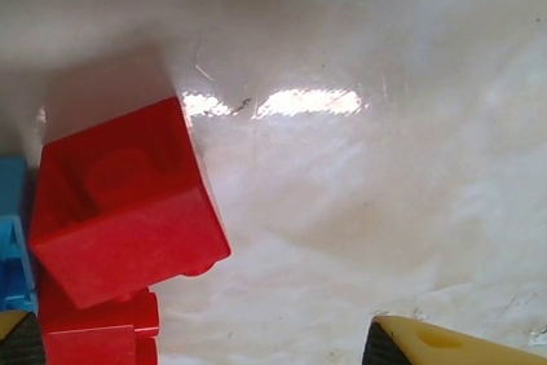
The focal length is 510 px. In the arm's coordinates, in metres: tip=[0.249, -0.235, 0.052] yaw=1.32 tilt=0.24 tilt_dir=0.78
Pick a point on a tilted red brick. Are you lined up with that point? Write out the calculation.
Tilted red brick: pixel (128, 206)
Where the gripper would land: (170, 205)
Offset right in the picture ≈ -0.011 m
Offset up in the picture ≈ 0.025 m
Picture right, in the arm's axes = (cos(yaw), sin(yaw)) = (cos(1.32), sin(1.32)) = (0.248, 0.969)
Picture up, in the arm's axes = (-sin(yaw), cos(yaw)) = (-0.969, 0.248)
Move = offset right · picture right + offset up · picture up = -0.011 · (0.248, 0.969) + 0.025 · (-0.969, 0.248) = (-0.027, -0.004) m
New position = tip + move = (0.249, -0.235) + (-0.027, -0.004) = (0.222, -0.239) m
Distance to move = √((-0.027)² + (-0.004)²) = 0.027 m
Lined up (within 0.02 m)? 0.027 ≥ 0.02, so no
